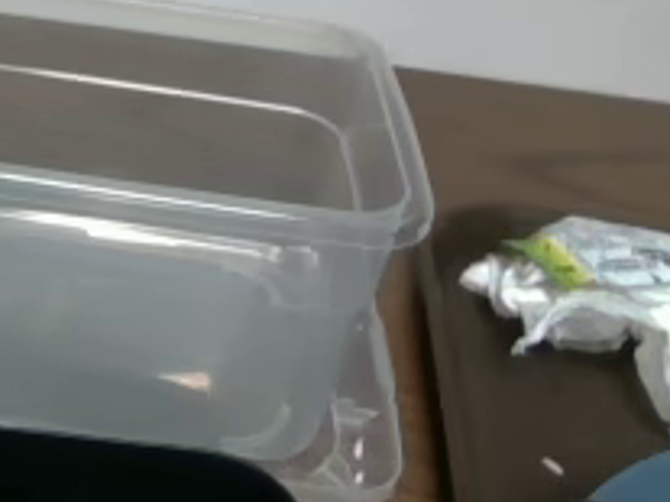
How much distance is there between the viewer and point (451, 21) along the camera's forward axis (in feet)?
2.05

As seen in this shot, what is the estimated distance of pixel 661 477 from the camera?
0.32 meters

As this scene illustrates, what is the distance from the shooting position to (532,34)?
63.5 cm

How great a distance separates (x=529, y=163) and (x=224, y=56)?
9.00 inches

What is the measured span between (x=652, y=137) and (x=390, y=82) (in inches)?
11.60

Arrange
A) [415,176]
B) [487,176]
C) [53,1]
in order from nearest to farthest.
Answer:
[415,176], [53,1], [487,176]

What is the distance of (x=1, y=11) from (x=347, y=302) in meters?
0.17

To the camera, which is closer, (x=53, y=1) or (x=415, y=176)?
(x=415, y=176)

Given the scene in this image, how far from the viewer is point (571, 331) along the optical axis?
0.41 m

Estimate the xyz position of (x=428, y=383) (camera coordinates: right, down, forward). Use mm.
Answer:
(31, 46, 393)

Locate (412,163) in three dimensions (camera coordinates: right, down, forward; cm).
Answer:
(2.0, -2.5, 30.9)

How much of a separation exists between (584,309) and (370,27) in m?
0.27

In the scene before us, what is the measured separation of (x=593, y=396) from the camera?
1.328ft

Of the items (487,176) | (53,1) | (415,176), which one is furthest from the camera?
(487,176)

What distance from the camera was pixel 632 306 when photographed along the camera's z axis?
39.5 cm

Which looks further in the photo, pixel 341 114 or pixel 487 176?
pixel 487 176

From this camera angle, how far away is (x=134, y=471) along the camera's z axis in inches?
11.05

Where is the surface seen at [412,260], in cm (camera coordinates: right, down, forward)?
(3.0, 0.4, 45.7)

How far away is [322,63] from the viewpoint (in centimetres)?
37.4

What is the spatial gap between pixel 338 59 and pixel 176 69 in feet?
0.19

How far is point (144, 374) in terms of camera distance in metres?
0.31

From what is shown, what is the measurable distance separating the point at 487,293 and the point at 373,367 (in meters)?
0.07

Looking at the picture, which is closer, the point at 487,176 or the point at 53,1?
the point at 53,1
